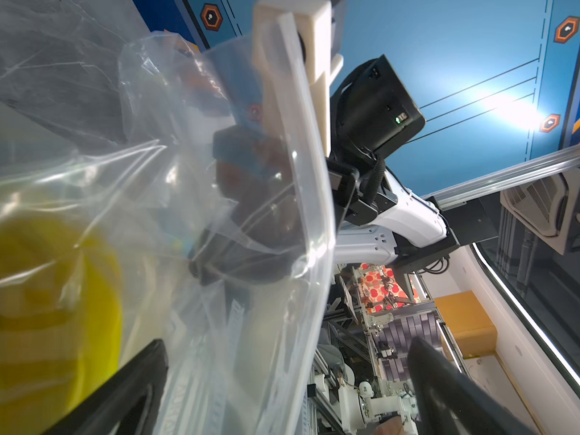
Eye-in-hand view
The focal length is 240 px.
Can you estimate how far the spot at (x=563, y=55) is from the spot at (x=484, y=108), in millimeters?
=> 160 mm
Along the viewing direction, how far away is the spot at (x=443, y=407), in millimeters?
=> 81 mm
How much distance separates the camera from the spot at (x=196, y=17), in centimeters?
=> 50.6 cm
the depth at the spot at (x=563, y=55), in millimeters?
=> 523 mm
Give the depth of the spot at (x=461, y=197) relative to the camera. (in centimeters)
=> 70.5 cm
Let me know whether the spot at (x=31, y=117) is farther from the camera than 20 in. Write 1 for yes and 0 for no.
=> 0
